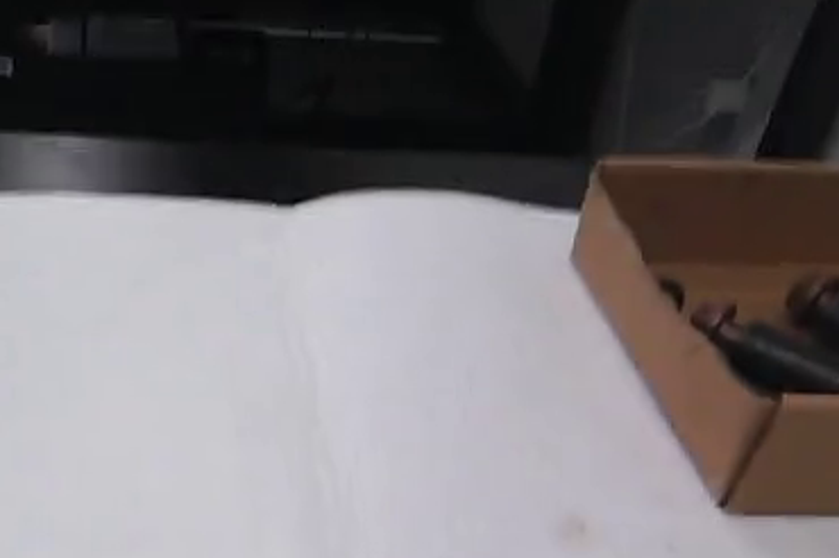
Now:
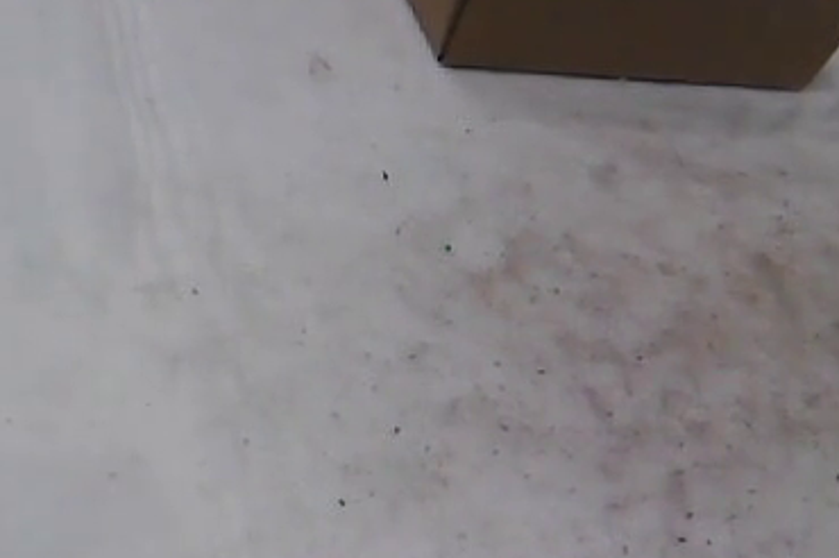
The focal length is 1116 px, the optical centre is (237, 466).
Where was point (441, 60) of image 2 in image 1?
[723, 506]
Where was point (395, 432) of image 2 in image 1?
out of view
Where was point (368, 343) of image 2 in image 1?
out of view
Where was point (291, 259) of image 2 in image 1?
out of view
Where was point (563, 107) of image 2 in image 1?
out of view
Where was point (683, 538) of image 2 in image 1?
out of view
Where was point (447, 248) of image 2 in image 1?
out of view
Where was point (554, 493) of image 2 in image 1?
out of view
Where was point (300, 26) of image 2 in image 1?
[547, 470]
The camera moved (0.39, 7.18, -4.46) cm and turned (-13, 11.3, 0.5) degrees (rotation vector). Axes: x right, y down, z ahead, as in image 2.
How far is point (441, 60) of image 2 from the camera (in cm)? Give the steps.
In image 1: (723, 506)
Lens distortion: small
Corrected for the turn = (723, 506) rotated by (13, -11.3, -0.5) degrees = (483, 252)
Disparity in y = 252 - 60 = 192 px
Pixels from centre = 252 - 466 = -214 px
Depth = (focal length · move down - pixels from centre · move ahead) / disparity = (1116 · 7.18 - (-214) · (-4.46)) / 192 = (8012.88 - 954.44) / 192 = 7058.44 / 192 = 36.8 cm
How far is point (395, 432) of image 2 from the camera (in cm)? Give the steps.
In image 1: out of view, so can't triangulate
Depth ≈ 26.8 cm
